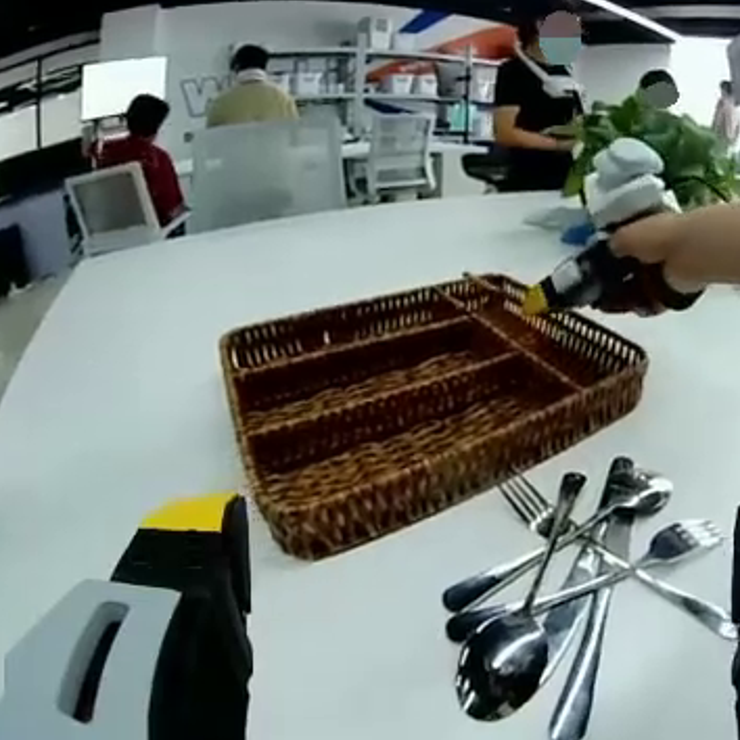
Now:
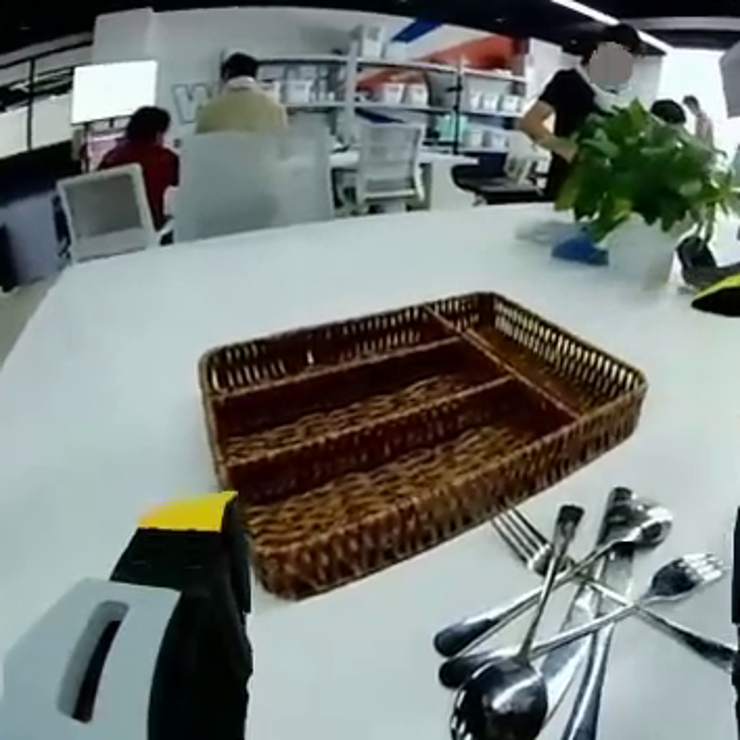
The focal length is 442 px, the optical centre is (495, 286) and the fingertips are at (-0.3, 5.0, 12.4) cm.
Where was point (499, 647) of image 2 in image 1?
[503, 602]
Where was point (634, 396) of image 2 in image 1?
[636, 370]
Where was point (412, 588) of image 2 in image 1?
[423, 546]
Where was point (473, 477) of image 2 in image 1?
[481, 443]
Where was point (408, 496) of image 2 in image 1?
[420, 460]
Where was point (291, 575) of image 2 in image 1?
[310, 535]
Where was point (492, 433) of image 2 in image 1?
[499, 405]
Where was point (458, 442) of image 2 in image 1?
[467, 413]
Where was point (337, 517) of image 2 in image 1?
[353, 482]
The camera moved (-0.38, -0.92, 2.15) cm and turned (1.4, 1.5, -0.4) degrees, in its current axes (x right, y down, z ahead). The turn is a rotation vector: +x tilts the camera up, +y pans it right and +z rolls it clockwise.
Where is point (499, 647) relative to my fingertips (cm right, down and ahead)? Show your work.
In image 1: (503, 602)
Lens distortion: too large to triangulate
Depth ≈ 18.5 cm
Right of the camera ≈ 0.2 cm
Down from the camera ≈ 20.0 cm
From the fingertips = (right, down, depth) − fingertips = (0.2, 20.0, 18.5) − (-0.3, 5.0, 12.4) = (0.5, 15.0, 6.1) cm
If I closed now, would that point be between the fingertips? no
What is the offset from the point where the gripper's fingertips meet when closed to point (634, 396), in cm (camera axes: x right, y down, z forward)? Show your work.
In image 1: (636, 370)
Lens distortion: too large to triangulate
Depth ≈ 36.0 cm
Right of the camera ≈ 12.0 cm
Down from the camera ≈ 9.5 cm
From the fingertips = (right, down, depth) − fingertips = (12.0, 9.5, 36.0) − (-0.3, 5.0, 12.4) = (12.3, 4.5, 23.6) cm
If I closed now, would that point be between the fingertips? no
